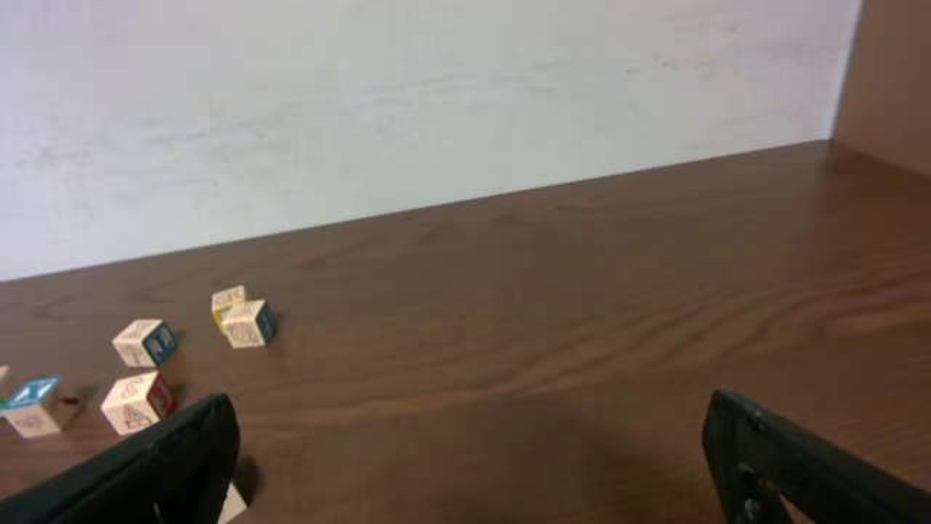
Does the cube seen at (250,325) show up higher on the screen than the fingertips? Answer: Yes
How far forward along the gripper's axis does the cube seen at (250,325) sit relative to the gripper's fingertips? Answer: Approx. 258mm
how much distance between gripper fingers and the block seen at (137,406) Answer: Approx. 328mm
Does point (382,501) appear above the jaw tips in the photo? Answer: No
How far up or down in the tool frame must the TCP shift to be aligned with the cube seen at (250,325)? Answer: Down by 139mm
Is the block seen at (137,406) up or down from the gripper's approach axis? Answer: Down
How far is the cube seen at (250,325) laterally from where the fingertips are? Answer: Left by 175mm
